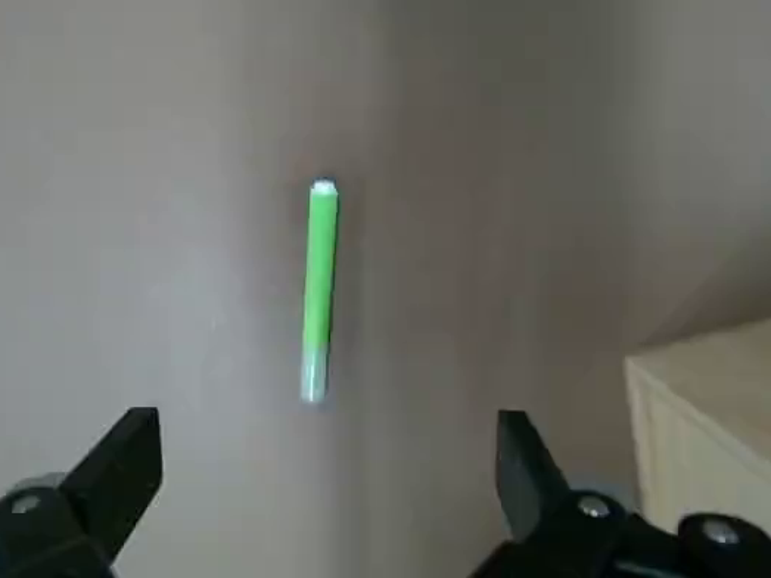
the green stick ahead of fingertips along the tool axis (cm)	18
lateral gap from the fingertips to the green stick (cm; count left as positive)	+2
